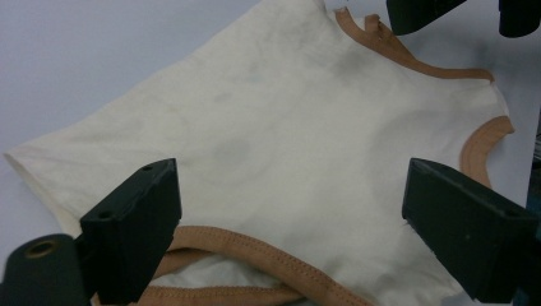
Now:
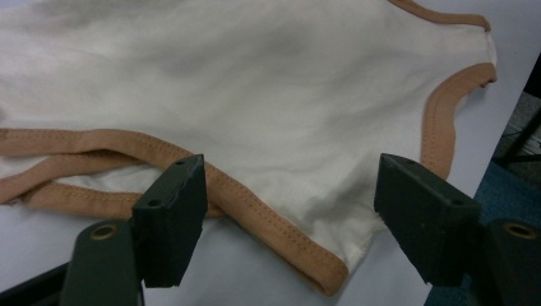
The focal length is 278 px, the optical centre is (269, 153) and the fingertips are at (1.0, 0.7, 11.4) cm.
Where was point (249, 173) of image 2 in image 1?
[318, 255]
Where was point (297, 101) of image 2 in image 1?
[342, 175]
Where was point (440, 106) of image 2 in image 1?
[472, 165]
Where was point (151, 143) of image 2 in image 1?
[225, 237]
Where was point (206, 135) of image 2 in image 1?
[269, 221]
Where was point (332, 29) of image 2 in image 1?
[355, 99]
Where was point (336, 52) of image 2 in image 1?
[364, 121]
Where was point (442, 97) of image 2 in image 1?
[471, 155]
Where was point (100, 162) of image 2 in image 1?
[179, 258]
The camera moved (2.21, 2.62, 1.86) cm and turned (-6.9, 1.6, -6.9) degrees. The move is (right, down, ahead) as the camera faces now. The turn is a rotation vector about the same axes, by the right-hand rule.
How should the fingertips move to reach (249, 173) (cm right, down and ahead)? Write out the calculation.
Match in image 1: (318, 255)
Lens distortion: small
Without the rotation = (318, 255) rotated by (6.9, -1.6, 6.9) degrees = (298, 223)
Disparity in y = 223 − 173 = 50 px
Pixels from centre = 223 − 153 = 70 px
Depth = (focal length × move down − pixels from centre × move ahead) ÷ disparity = (278 × 2.62 − 70 × 1.86) ÷ 50 = (728.36 − 130.2) ÷ 50 = 598.16 ÷ 50 = 12.0 cm
Right of the camera = (x − centre x) × depth ÷ focal length = (249 − 269) × 12.0 ÷ 278 = -0.9 cm
Down from the camera = (y − centre y) × depth ÷ focal length = (173 − 153) × 12.0 ÷ 278 = 0.9 cm
From the fingertips = (right, down, depth) − fingertips = (-0.9, 0.9, 12.0) − (1.0, 0.7, 11.4) = (-1.9, 0.2, 0.6) cm
Is that point where the fingertips would close? maybe
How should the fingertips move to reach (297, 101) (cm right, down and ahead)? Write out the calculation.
Match in image 1: (342, 175)
Lens distortion: small
Without the rotation = (342, 175) rotated by (6.9, -1.6, 6.9) degrees = (332, 150)
Disparity in y = 150 − 101 = 49 px
Pixels from centre = 150 − 153 = -3 px
Depth = (focal length × move down − pixels from centre × move ahead) ÷ disparity = (278 × 2.62 − (-3) × 1.86) ÷ 49 = (728.36 − (-5.58)) ÷ 49 = 733.94 ÷ 49 = 15.0 cm
Right of the camera = (x − centre x) × depth ÷ focal length = (297 − 269) × 15.0 ÷ 278 = 1.5 cm
Down from the camera = (y − centre y) × depth ÷ focal length = (101 − 153) × 15.0 ÷ 278 = -2.8 cm
From the fingertips = (right, down, depth) − fingertips = (1.5, -2.8, 15.0) − (1.0, 0.7, 11.4) = (0.5, -3.5, 3.6) cm
Is that point where the fingertips would close? no
